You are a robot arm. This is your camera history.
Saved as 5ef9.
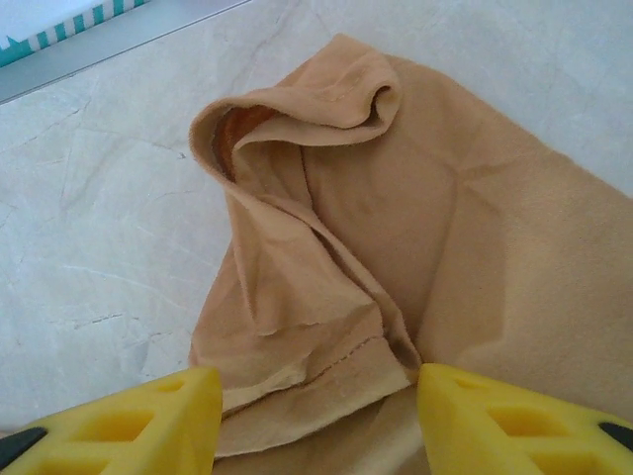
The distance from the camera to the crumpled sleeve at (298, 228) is 10 cm.
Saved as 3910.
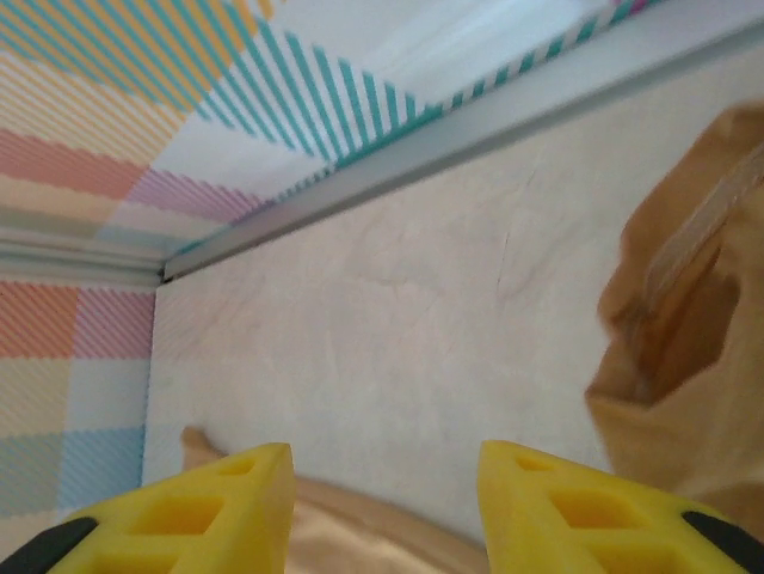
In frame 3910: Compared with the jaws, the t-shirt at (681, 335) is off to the right.
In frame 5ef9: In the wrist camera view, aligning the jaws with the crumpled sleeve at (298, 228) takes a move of 1 cm to the left and 3 cm up.
